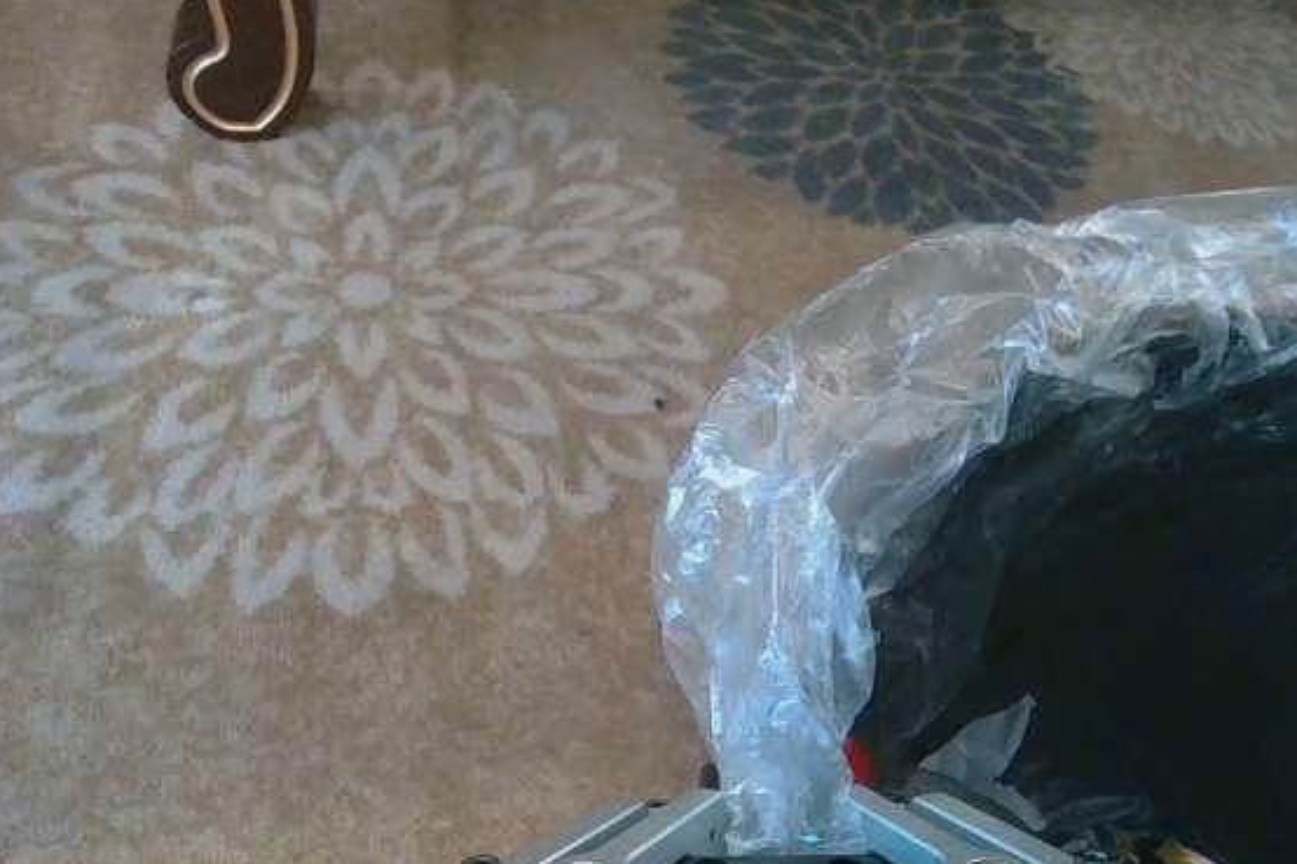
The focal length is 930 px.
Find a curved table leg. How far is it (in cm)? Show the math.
Location: (239, 57)
Endpoints: (167, 66), (312, 66)
Apparent size = 312 − 167 = 145 px
Physical size ≈ 8.8 cm
Distance = focal length × physical size ÷ apparent size = 930 × 8.8 ÷ 145 = 56.4 cm
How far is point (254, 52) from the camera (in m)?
0.575
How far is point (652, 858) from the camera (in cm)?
14.1
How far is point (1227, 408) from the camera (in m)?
0.199
